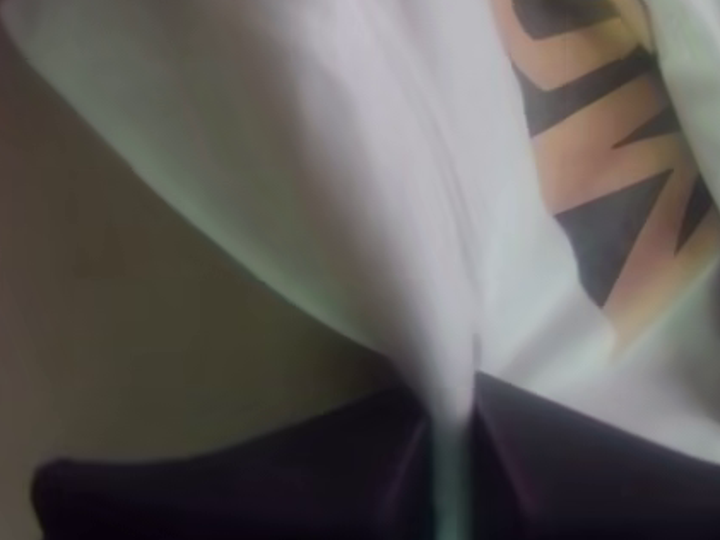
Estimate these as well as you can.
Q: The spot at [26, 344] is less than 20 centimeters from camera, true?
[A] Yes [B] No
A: A
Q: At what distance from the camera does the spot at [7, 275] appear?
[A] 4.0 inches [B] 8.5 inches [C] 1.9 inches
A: A
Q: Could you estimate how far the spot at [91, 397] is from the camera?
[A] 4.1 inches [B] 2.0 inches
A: A
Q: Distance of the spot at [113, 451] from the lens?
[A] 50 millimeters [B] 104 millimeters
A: B
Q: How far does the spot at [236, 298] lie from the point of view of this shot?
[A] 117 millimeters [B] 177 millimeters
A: A
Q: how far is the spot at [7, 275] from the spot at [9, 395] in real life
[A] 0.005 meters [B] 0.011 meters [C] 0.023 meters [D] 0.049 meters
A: C
